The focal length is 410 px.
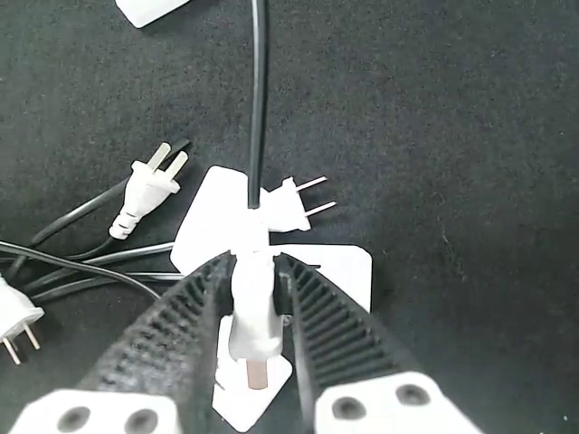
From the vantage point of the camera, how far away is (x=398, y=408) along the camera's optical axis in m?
0.074

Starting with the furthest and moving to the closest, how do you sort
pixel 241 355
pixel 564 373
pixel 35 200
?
pixel 35 200 > pixel 564 373 > pixel 241 355

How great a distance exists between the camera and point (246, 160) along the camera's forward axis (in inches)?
8.04

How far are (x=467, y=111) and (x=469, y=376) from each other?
0.116 metres

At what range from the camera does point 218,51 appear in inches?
8.73

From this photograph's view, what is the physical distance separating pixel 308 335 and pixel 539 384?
122 mm

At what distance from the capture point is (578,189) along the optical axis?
174 mm

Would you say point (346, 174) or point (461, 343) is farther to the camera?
point (346, 174)

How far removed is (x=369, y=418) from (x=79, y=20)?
26.4 cm

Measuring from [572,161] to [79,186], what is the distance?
0.236 m

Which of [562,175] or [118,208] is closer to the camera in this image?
[562,175]

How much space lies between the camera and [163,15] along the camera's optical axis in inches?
9.20

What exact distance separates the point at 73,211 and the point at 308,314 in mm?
160

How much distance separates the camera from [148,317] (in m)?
0.098

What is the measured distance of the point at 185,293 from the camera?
0.108 m

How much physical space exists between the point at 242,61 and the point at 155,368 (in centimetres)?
17.4

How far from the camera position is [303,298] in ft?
0.357

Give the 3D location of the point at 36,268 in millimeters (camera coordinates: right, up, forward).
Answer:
(-126, -29, 210)

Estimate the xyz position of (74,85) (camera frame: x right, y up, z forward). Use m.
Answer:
(-0.118, 0.071, 0.233)

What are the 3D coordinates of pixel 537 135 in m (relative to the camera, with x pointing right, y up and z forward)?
(0.112, 0.033, 0.182)

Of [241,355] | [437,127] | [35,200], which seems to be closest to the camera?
[241,355]

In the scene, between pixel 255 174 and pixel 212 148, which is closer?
pixel 255 174

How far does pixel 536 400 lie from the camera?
0.525 feet
